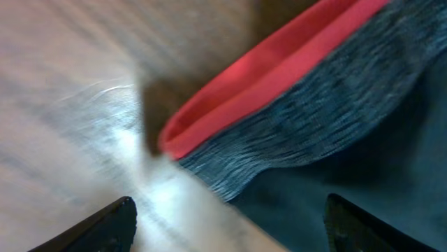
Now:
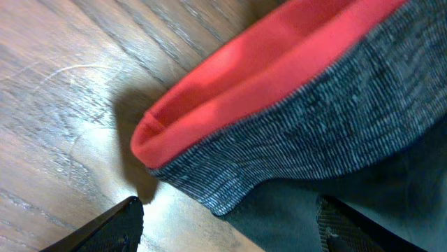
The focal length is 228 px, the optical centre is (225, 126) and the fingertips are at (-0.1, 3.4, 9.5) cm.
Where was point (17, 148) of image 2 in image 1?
[68, 153]
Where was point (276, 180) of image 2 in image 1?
[271, 169]
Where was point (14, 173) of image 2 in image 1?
[64, 173]
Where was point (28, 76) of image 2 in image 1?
[80, 97]
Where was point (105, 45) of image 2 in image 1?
[139, 70]
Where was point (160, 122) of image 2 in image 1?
[182, 125]
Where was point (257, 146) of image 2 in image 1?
[252, 140]
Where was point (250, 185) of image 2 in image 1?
[250, 174]
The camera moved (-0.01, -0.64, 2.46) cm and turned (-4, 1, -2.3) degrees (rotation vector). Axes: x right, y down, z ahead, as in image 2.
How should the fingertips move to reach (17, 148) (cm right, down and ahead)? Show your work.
Match in image 1: (68, 153)
Lens distortion: small
Corrected for the turn = (68, 153) rotated by (4, -1, 2.3) degrees = (62, 131)
Shift in x = 62 - 17 = 45 px
Pixels from centre = 62 - 225 = -163 px
Depth = (focal length · move right - pixels from centre · move ahead) / shift = (228 · (-0.01) - (-163) · 2.46) / 45 = (-2.28 - (-400.98)) / 45 = 398.7 / 45 = 8.9 cm
Right of the camera = (x - centre x) · depth / focal length = (17 - 225) · 8.9 / 228 = -8.1 cm
Down from the camera = (y - centre y) · depth / focal length = (148 - 126) · 8.9 / 228 = 0.9 cm
From the fingertips = (right, down, depth) - fingertips = (-8.1, 0.9, 8.9) - (-0.1, 3.4, 9.5) = (-8.0, -2.5, -0.6) cm
Would closing now pinch that exact spot? no
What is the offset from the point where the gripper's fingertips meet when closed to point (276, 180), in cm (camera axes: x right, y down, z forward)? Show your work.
Match in image 1: (271, 169)
Lens distortion: small
Corrected for the turn = (271, 169) rotated by (4, -1, 2.3) degrees = (265, 154)
Shift in y = 154 - 180 = -26 px
Pixels from centre = 154 - 126 = 28 px
Depth = (focal length · move down - pixels from centre · move ahead) / shift = (228 · (-0.64) - 28 · 2.46) / (-26) = (-145.92 - 68.88) / (-26) = -214.8 / (-26) = 8.3 cm
Right of the camera = (x - centre x) · depth / focal length = (276 - 225) · 8.3 / 228 = 1.9 cm
Down from the camera = (y - centre y) · depth / focal length = (180 - 126) · 8.3 / 228 = 2.0 cm
From the fingertips = (right, down, depth) - fingertips = (1.9, 2.0, 8.3) - (-0.1, 3.4, 9.5) = (2.0, -1.4, -1.2) cm
Would closing now pinch that exact spot? no
